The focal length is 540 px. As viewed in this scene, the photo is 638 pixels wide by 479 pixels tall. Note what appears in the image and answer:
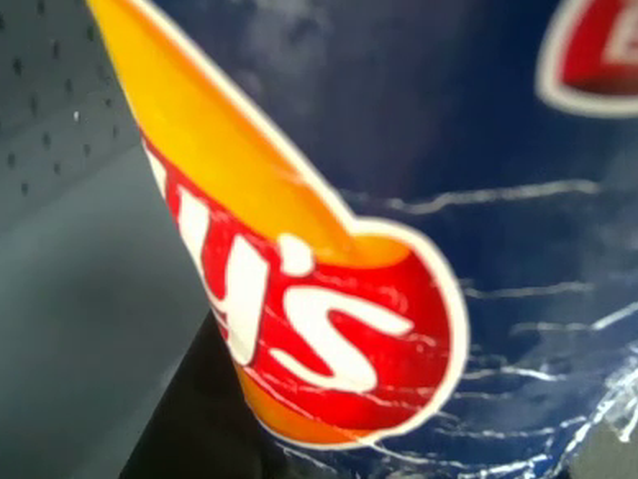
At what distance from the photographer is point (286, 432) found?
66 mm

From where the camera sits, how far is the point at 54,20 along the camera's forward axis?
1.005 feet

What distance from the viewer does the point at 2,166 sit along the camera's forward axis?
12.66 inches

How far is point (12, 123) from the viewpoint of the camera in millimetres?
315

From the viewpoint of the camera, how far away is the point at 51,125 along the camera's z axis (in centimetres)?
33.8

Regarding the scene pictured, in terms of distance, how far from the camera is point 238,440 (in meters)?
0.07

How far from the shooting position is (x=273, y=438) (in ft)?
0.23

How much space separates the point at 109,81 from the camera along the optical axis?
35.6 cm

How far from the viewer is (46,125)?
1.097 ft
